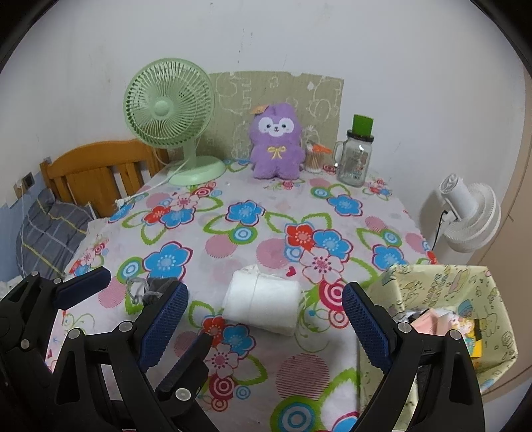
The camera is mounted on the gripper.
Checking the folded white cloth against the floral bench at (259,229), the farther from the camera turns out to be the floral bench.
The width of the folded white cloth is 8.7 centimetres.
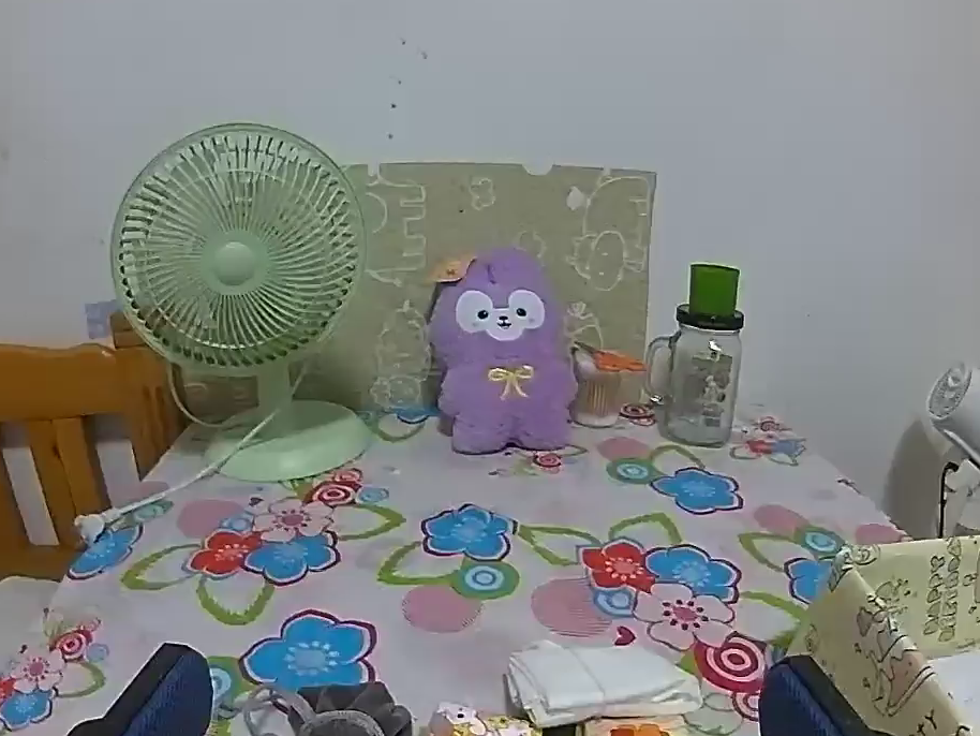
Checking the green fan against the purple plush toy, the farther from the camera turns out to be the purple plush toy.
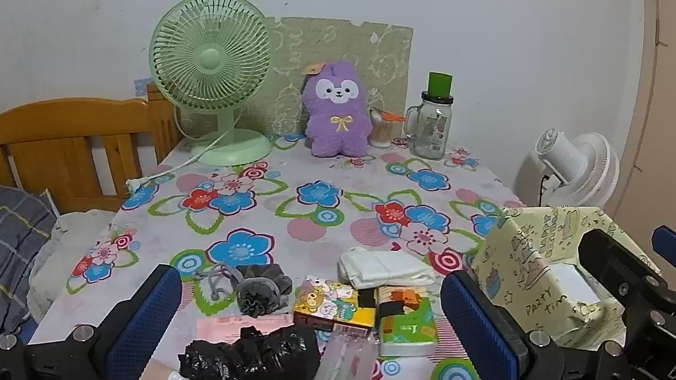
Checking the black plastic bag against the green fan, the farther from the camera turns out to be the green fan.
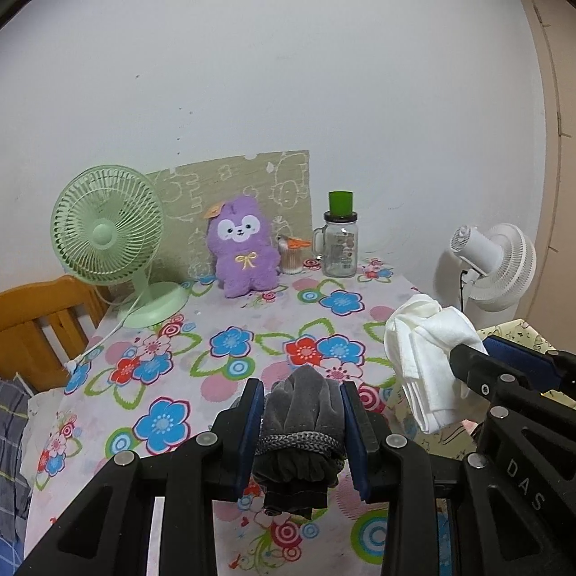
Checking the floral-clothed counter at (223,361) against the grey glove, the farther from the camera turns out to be the floral-clothed counter.
